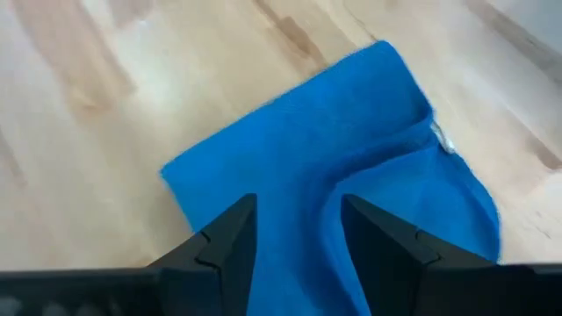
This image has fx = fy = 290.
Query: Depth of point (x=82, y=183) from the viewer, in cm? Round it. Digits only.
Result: 17
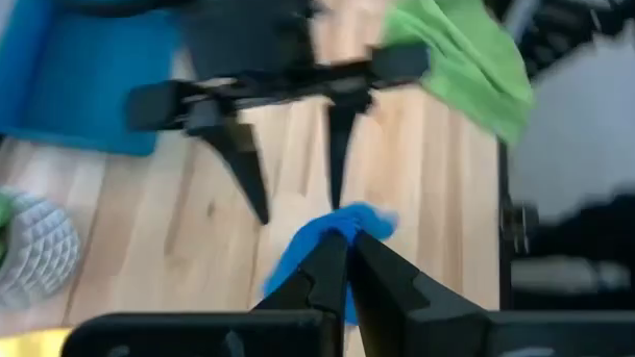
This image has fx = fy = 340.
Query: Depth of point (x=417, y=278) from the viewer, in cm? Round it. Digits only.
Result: 7
